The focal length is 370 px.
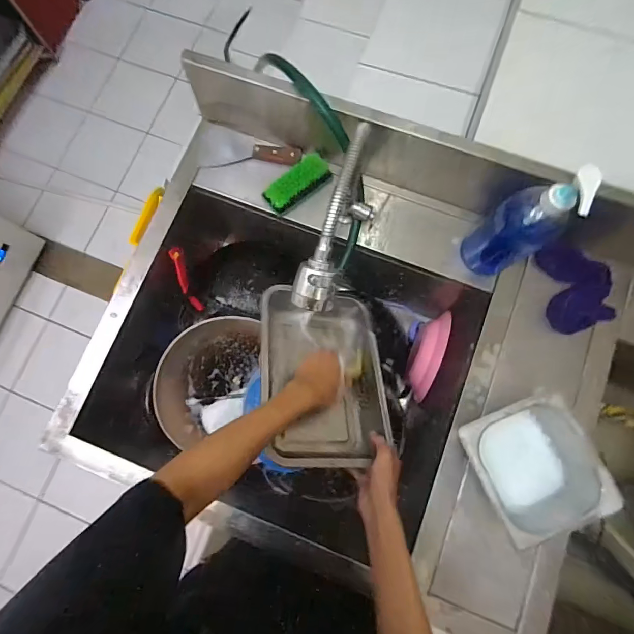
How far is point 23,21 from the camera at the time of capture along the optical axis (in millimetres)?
1385

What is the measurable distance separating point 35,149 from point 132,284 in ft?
4.443

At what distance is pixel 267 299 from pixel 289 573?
0.433m

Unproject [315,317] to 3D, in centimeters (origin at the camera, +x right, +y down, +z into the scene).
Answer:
(-0.6, 0.0, 72.4)

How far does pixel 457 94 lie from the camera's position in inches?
34.53

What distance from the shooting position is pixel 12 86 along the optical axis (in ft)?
4.672

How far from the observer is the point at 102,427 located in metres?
0.660

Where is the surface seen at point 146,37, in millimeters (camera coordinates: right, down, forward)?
(-791, -1286, 1635)

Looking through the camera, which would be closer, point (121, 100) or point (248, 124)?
point (248, 124)

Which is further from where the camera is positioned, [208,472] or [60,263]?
[60,263]

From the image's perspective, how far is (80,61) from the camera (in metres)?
1.551

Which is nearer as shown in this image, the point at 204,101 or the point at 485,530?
the point at 485,530

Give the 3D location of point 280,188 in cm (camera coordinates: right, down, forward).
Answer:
(-6.9, -23.5, 66.3)

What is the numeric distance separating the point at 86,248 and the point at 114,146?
1.658 ft

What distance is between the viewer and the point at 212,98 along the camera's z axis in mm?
684

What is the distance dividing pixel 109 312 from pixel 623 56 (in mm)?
1078

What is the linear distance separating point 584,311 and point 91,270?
1675 millimetres

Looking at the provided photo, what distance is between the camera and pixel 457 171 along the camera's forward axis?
64.4cm

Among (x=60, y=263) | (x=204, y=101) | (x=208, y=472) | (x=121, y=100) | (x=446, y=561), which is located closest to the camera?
(x=208, y=472)

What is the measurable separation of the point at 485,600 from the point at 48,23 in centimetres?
233.4

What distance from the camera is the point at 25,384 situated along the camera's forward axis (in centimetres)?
136.5

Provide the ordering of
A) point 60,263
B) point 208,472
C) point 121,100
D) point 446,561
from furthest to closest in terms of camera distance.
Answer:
point 121,100
point 60,263
point 446,561
point 208,472

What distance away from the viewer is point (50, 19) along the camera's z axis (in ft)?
4.835
